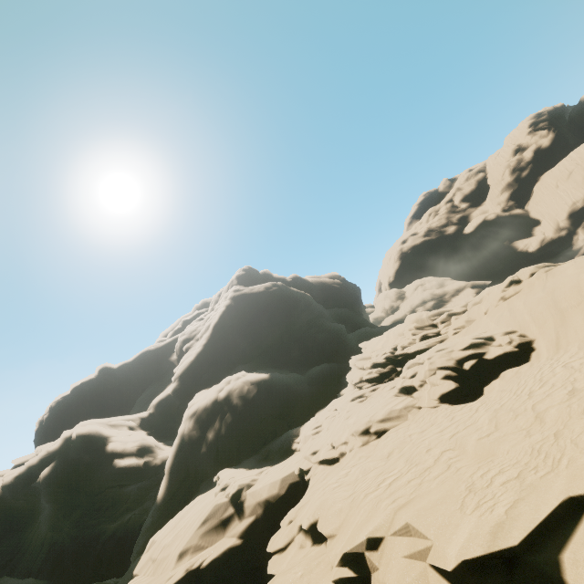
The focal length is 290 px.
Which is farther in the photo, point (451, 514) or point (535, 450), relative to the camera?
point (535, 450)

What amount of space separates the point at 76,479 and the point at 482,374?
29.0 metres

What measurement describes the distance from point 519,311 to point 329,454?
10.5 meters

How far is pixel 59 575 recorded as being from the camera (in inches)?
834

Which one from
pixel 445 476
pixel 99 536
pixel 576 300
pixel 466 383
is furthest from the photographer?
pixel 99 536

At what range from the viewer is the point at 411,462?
7.00 metres

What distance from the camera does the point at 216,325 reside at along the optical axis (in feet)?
133

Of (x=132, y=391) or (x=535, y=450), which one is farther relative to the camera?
(x=132, y=391)

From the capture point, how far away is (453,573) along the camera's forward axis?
317 centimetres

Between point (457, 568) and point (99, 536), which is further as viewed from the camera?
point (99, 536)

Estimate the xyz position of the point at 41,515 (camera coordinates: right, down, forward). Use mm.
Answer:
(-20400, 18170, 23781)

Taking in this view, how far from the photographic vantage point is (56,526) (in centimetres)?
2241

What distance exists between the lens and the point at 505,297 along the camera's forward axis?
14.9 m

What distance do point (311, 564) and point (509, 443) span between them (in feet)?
15.3

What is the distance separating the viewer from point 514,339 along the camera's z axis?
11117mm

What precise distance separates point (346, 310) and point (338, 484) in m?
48.5

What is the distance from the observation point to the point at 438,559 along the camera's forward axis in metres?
3.27

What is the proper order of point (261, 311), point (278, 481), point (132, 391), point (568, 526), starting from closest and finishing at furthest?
point (568, 526), point (278, 481), point (261, 311), point (132, 391)

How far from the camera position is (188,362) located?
36406 mm

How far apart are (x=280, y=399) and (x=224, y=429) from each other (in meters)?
6.03

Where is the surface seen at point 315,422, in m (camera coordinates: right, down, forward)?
(1.61, 9.05, 20.19)

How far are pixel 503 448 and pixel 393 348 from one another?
1532 cm

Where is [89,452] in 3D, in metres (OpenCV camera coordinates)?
(-16.29, 12.91, 23.53)
